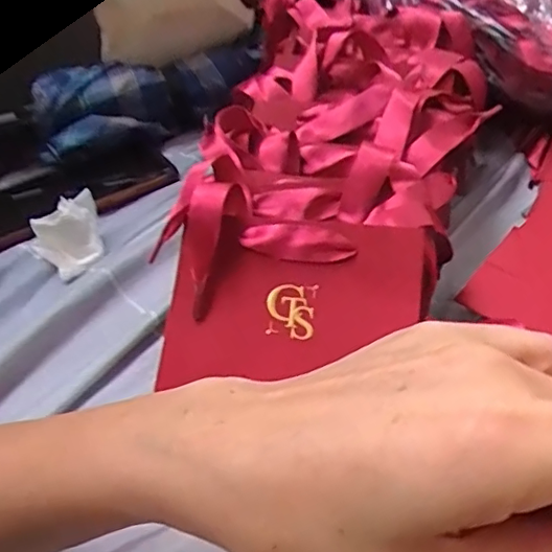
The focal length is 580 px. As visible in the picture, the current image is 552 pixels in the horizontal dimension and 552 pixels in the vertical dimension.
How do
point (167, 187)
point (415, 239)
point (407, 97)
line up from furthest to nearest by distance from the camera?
point (167, 187), point (407, 97), point (415, 239)

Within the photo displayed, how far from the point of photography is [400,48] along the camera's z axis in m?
0.470

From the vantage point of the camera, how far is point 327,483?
130 mm

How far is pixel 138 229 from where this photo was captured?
1.463ft

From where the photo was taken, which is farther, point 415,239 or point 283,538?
point 415,239

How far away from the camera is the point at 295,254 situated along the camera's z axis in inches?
13.08

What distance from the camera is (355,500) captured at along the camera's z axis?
12.7cm

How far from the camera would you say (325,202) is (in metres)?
0.356

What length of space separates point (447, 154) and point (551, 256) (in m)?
0.093

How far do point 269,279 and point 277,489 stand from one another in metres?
0.203

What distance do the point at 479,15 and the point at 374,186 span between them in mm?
215

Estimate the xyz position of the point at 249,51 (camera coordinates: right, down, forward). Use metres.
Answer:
(-0.027, -0.224, 0.583)

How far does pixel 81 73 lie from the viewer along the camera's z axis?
52.5 centimetres

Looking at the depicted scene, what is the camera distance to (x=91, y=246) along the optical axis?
16.74 inches

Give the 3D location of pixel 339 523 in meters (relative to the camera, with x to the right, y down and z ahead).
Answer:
(0.014, 0.054, 0.128)

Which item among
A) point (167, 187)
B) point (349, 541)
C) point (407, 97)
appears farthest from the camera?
point (167, 187)

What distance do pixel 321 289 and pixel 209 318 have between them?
66 mm

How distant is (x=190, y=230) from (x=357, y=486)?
0.233 metres

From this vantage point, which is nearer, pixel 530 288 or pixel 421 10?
pixel 530 288

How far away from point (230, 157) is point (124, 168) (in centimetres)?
20.4

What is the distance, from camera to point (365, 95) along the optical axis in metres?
0.408

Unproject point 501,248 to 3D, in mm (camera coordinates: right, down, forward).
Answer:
(145, -18, 375)

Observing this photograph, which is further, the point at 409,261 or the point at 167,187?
the point at 167,187
